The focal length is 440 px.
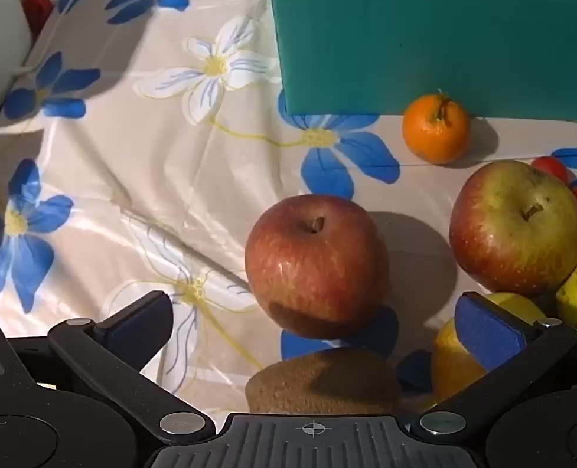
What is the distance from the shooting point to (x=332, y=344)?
0.696 ft

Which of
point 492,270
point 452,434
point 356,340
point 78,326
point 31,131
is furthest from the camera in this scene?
point 31,131

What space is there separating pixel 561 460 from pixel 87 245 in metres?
0.258

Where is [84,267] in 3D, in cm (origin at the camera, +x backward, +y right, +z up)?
(-24.3, -12.2, -2.2)

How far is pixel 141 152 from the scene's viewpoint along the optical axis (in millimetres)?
278

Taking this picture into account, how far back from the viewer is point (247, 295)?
229 mm

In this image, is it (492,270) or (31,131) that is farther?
(31,131)

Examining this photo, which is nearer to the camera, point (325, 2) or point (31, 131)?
point (325, 2)

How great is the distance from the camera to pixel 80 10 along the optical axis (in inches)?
14.44

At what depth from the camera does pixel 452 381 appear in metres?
0.162

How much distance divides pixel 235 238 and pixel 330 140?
0.086 meters

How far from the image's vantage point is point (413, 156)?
259mm

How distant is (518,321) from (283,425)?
0.069 m

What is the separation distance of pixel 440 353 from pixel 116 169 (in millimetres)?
223

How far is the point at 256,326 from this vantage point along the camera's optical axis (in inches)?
8.77

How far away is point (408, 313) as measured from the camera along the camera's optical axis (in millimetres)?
219

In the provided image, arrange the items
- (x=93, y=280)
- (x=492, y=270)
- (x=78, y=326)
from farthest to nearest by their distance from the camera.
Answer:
(x=93, y=280) → (x=492, y=270) → (x=78, y=326)

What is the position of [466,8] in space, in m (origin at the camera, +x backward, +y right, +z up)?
(-0.188, 0.090, 0.112)

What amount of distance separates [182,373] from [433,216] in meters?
0.161

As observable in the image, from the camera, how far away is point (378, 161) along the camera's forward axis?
10.22 inches

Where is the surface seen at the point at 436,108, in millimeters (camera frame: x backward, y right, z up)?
(-228, 82, 69)

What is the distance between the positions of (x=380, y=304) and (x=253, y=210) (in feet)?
0.319

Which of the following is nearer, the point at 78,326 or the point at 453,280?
the point at 78,326
